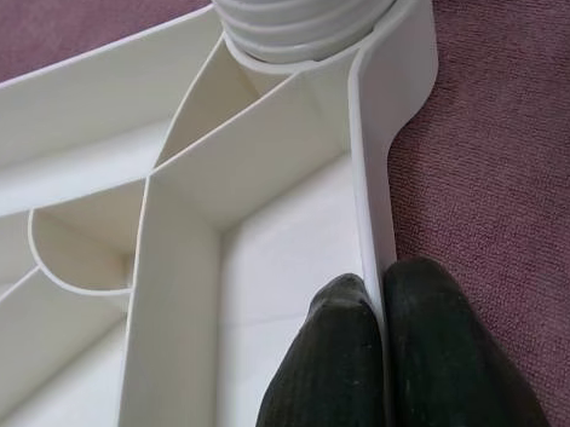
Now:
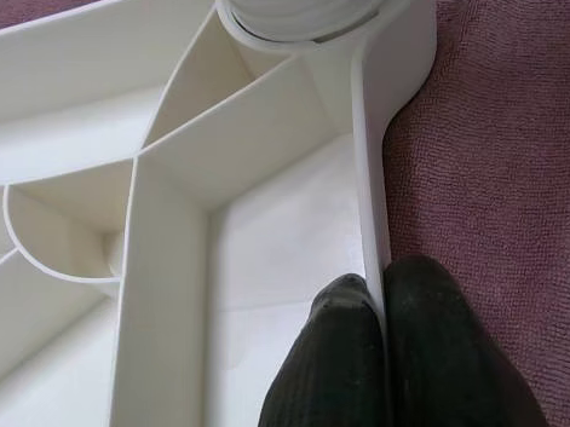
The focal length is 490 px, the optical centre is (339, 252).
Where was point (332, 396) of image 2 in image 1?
on the gripper
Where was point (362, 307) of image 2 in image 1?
on the gripper
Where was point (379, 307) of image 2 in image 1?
on the gripper
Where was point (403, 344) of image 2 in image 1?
on the gripper
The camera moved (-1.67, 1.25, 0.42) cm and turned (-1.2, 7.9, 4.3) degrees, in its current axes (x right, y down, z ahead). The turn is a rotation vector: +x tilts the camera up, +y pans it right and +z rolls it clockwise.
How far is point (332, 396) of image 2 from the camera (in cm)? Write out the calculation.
Same point in image 1: it moves with the camera, so can't triangulate
Depth: about 6.1 cm
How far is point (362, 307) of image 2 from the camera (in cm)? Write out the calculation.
Same point in image 1: it moves with the camera, so can't triangulate
Depth: about 7.8 cm
